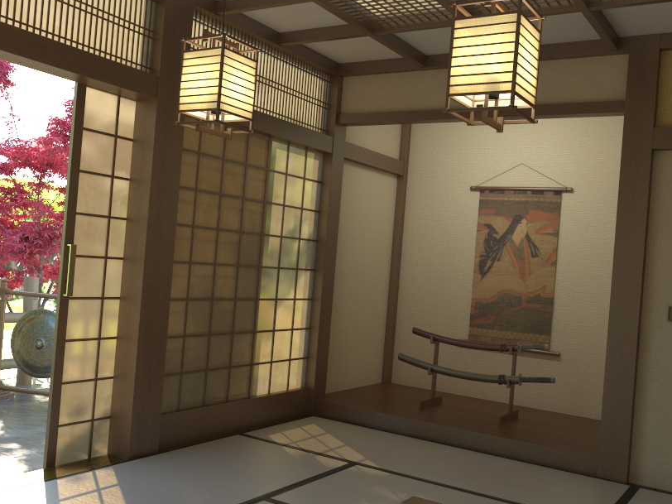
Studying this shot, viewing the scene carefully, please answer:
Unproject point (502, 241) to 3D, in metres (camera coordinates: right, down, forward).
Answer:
(1.55, -0.10, 6.88)

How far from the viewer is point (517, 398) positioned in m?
6.75

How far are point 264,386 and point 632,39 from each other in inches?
144

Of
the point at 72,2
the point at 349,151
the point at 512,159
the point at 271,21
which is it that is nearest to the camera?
the point at 72,2

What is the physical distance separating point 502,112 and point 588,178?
1.47 m

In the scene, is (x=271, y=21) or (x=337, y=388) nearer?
(x=271, y=21)

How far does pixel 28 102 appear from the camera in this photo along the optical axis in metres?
10.3

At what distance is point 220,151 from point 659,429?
350cm

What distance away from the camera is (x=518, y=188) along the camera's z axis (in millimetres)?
6806

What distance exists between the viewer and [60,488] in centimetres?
383

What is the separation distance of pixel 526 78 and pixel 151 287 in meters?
2.93

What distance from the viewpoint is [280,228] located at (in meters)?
5.82

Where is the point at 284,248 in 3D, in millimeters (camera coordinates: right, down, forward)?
(-415, -27, 5880)

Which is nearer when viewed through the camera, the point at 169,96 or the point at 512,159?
the point at 169,96

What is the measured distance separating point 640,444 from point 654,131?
2080 mm

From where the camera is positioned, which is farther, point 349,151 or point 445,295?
point 445,295

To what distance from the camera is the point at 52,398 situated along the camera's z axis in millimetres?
4200

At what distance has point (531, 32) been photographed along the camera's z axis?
7.64 ft

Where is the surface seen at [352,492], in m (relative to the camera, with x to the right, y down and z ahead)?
(0.09, 1.38, 4.21)

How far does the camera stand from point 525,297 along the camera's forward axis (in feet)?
22.1

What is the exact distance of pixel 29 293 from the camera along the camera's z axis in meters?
6.21

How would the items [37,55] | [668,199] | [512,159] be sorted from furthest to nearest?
1. [512,159]
2. [668,199]
3. [37,55]

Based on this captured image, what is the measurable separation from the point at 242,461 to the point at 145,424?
0.66m
